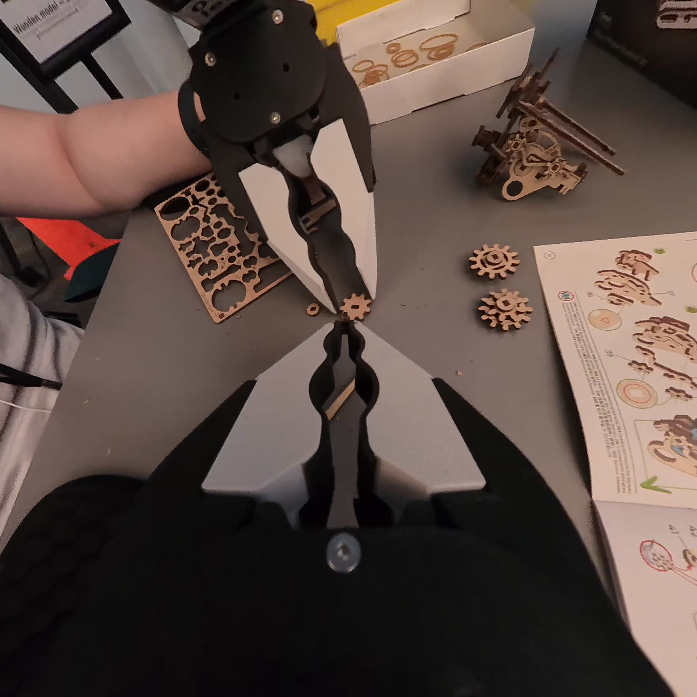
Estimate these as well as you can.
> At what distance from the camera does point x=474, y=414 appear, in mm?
83
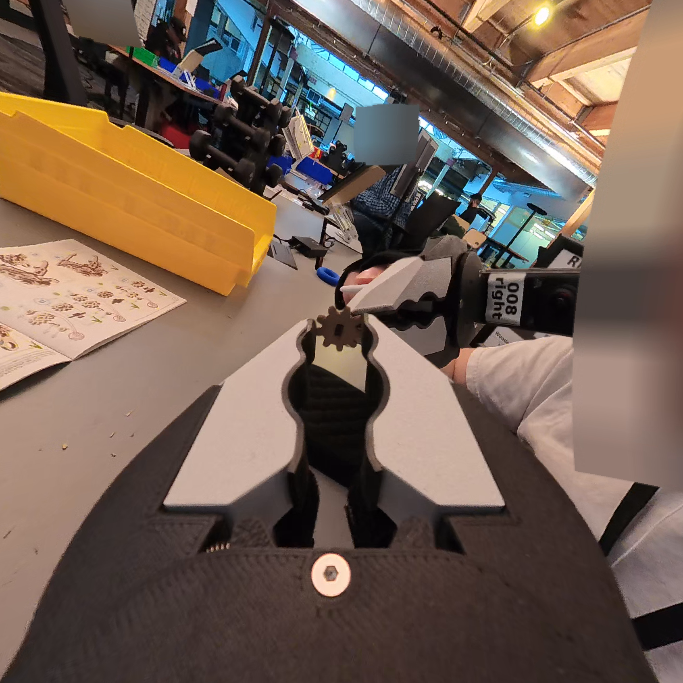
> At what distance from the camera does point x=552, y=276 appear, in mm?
220
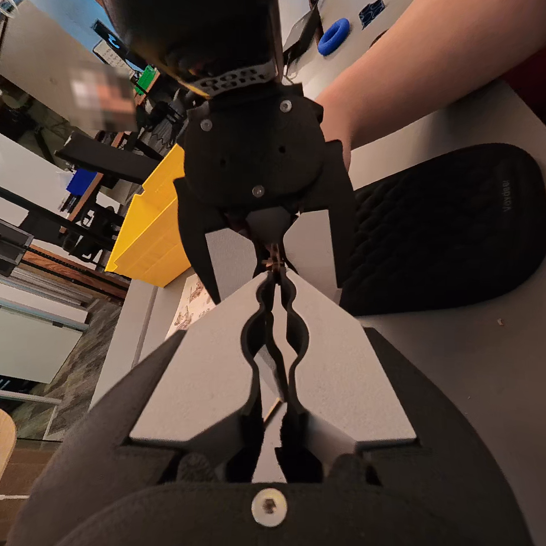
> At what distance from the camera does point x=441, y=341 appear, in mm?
190
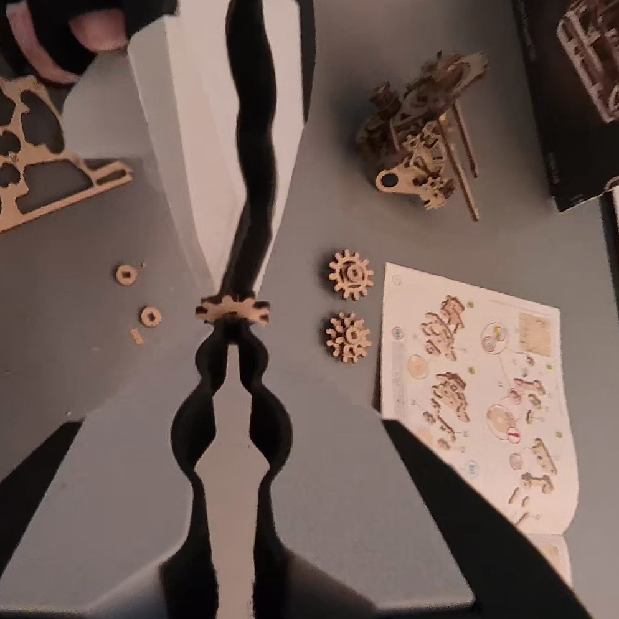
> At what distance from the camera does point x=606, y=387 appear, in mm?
382
